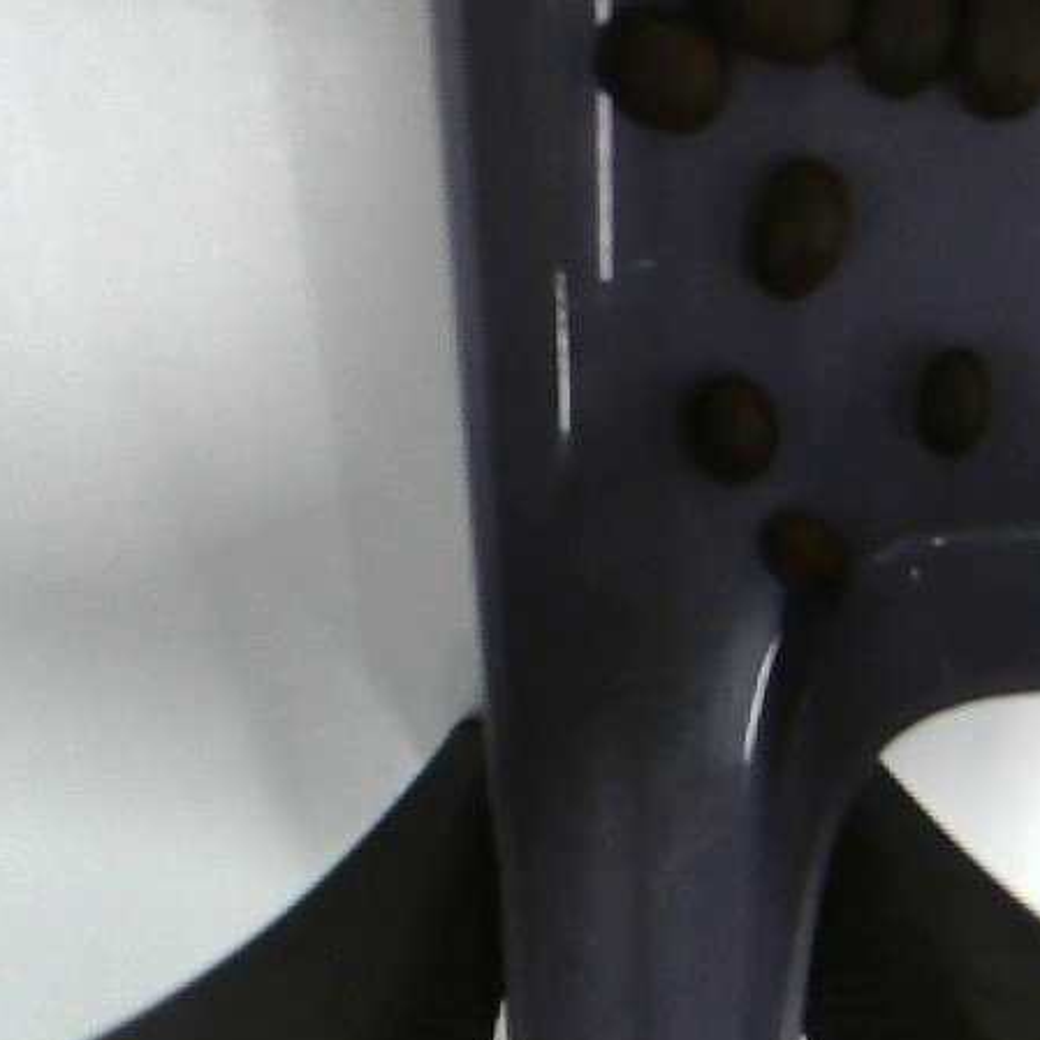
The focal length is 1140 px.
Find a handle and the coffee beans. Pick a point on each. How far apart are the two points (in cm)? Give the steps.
Handle: pixel (647, 811), depth: about 12.7 cm
Coffee beans: pixel (800, 218), depth: about 9.9 cm
Gap in the image plane: about 6.0 cm
Depth gap = 12.7 - 9.9 = 2.8 cm
Distance = sqrt(gap in the image plane^2 + depth gap^2) = sqrt(6.0^2 + 2.8^2) = 6.6 cm
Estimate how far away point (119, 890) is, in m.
0.143
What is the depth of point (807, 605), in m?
0.120
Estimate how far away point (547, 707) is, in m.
0.122
